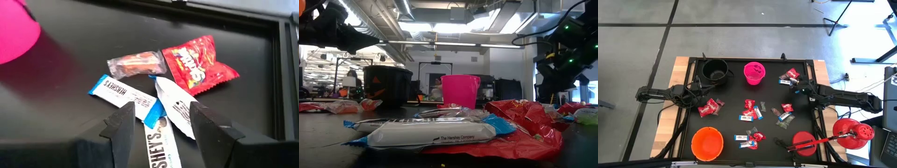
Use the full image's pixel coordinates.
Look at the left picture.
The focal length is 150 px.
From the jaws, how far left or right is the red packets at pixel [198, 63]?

5.3 cm right

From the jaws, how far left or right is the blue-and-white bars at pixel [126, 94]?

3.7 cm left

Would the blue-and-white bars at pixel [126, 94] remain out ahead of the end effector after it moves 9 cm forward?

no

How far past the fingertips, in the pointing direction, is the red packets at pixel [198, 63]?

approx. 9.5 cm

